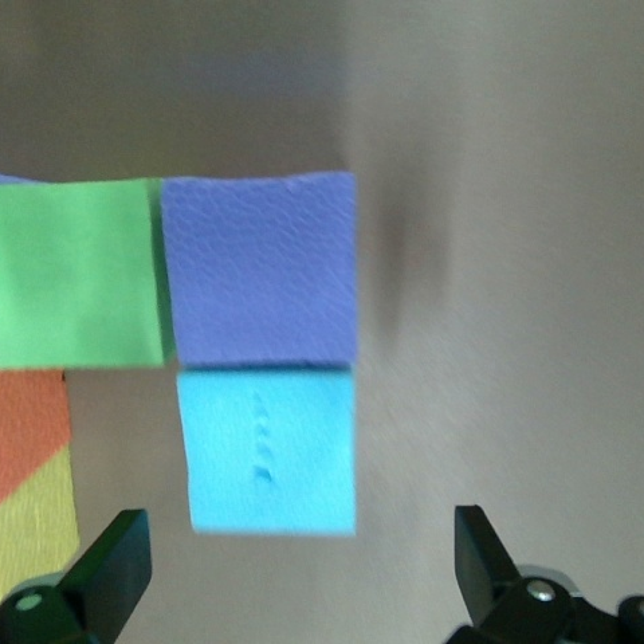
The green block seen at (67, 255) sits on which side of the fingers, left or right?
Left
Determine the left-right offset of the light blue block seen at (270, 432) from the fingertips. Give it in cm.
Left by 1.1 cm
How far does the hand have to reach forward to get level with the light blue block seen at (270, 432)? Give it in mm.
13 mm
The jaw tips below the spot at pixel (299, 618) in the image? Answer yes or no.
No
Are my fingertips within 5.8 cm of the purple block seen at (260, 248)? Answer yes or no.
No
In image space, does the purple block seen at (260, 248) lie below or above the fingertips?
Above
